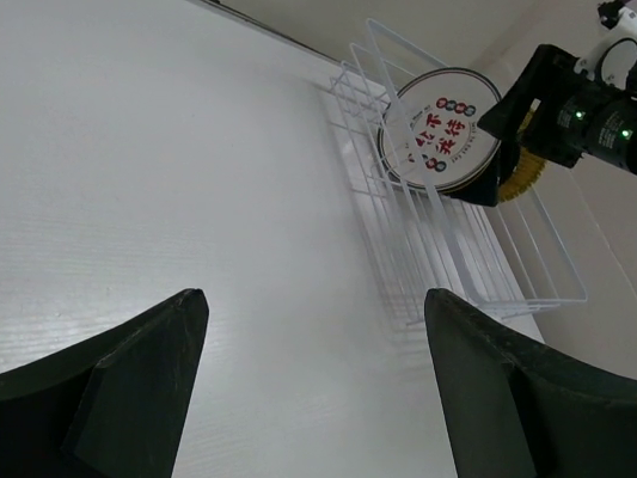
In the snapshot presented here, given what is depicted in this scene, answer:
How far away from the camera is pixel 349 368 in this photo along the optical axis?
0.448m

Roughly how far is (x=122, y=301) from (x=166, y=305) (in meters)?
0.235

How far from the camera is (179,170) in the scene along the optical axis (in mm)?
432

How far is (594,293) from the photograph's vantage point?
0.740 metres

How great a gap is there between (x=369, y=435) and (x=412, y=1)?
640 mm

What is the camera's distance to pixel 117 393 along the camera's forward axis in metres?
0.091

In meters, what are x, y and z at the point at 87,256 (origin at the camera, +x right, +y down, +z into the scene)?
(-0.165, 0.012, 0.338)

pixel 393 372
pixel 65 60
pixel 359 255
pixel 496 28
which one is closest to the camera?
pixel 65 60

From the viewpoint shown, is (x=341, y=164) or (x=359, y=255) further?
(x=341, y=164)

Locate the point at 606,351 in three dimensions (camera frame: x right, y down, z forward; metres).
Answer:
(0.458, 0.179, 0.721)

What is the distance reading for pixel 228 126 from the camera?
0.503 m

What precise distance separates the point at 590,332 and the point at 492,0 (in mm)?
575

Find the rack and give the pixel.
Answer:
[460, 240]

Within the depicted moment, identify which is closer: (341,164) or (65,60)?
(65,60)

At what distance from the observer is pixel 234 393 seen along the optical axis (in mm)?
359

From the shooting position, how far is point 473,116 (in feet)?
2.009

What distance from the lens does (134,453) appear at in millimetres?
98

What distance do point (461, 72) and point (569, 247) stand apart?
362mm
